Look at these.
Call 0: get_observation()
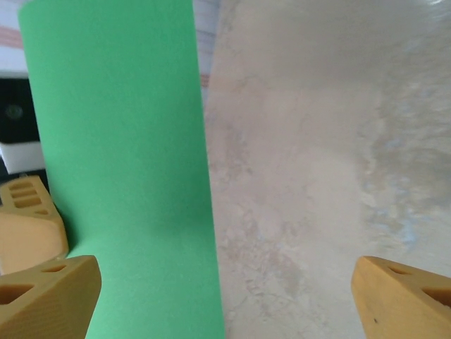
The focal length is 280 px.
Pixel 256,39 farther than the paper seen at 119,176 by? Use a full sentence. Along the optical axis, pixel 256,39 is offset behind the paper seen at 119,176 by 348 mm.
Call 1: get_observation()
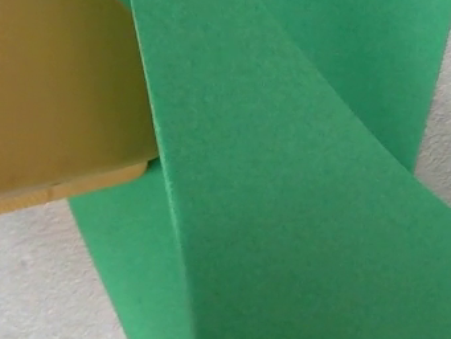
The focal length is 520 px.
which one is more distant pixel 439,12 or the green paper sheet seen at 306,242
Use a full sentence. As for pixel 439,12 and the green paper sheet seen at 306,242, the farther away is pixel 439,12.
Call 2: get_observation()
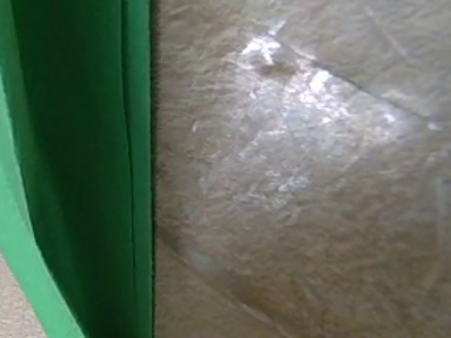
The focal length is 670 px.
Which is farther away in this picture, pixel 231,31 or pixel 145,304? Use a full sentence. Between pixel 231,31 and pixel 145,304, the greater distance from the camera belongs to pixel 145,304.
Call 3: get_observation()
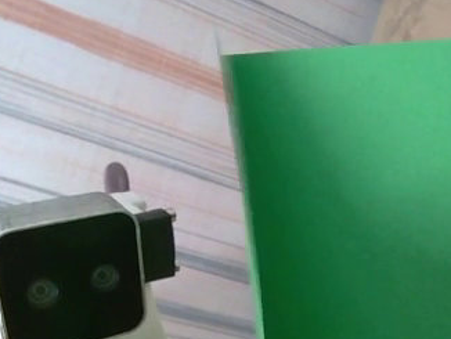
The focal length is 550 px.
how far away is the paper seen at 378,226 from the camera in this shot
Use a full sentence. Measured from the camera, the paper seen at 378,226 is 90 mm away.
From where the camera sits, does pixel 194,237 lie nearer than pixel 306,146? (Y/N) N
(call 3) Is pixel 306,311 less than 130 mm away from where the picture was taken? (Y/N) Y
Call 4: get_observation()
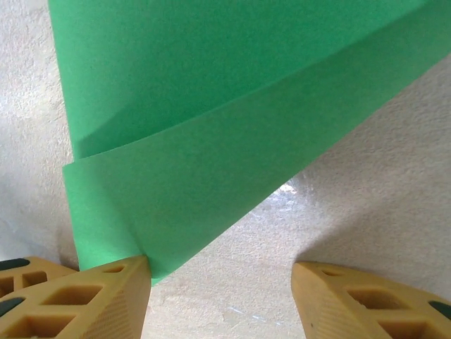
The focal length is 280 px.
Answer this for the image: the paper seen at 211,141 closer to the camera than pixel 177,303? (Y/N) Y
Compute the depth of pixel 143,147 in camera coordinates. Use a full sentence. The distance between the lens and pixel 143,147 is 75 mm.
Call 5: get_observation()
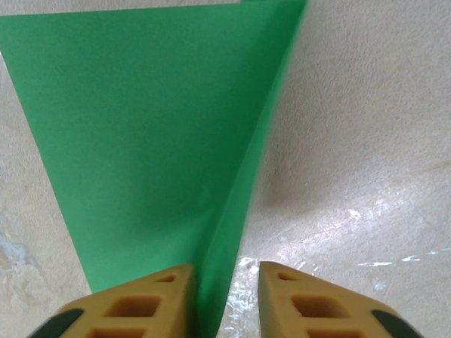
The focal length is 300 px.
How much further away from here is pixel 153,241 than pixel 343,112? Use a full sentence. The additional distance from the camera to pixel 153,241, beyond pixel 343,112, is 25 mm.
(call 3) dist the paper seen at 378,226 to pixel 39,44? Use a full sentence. Between the paper seen at 378,226 and pixel 39,44, the distance is 626 mm.
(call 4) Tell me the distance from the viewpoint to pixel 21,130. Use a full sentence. The distance between the lens and pixel 21,130 is 96 mm.
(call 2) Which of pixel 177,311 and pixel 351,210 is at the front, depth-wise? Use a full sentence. Of pixel 177,311 and pixel 351,210, nearest the camera position is pixel 351,210.
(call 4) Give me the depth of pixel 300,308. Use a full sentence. Looking through the camera, pixel 300,308 is about 90 mm away.
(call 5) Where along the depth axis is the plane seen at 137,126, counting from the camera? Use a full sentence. The plane seen at 137,126 appears at a camera distance of 108 mm.
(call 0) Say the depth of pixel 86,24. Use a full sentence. Judging by eye, pixel 86,24 is 108 mm from the camera.
